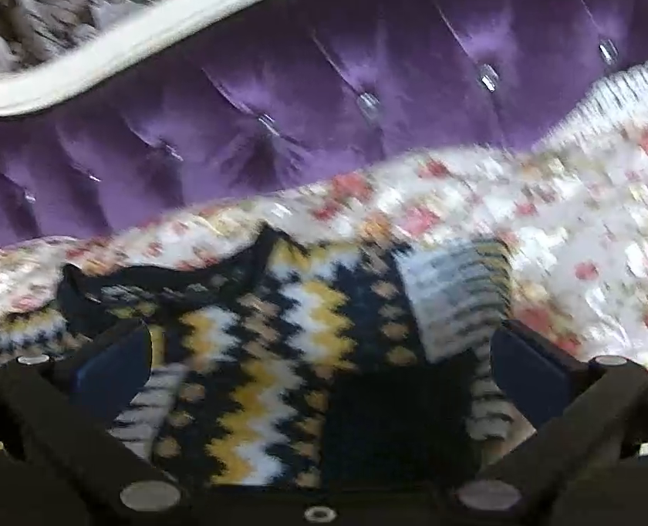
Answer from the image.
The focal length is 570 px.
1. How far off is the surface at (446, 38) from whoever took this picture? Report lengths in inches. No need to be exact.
15 in.
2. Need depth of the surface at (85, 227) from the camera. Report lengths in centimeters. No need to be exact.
53 cm.
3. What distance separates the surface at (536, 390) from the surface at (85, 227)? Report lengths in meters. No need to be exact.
0.51 m.
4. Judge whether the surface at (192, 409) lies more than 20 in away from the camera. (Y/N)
N.
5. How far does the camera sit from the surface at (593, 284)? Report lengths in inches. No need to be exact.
10 in.
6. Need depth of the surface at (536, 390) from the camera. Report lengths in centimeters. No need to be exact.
11 cm.
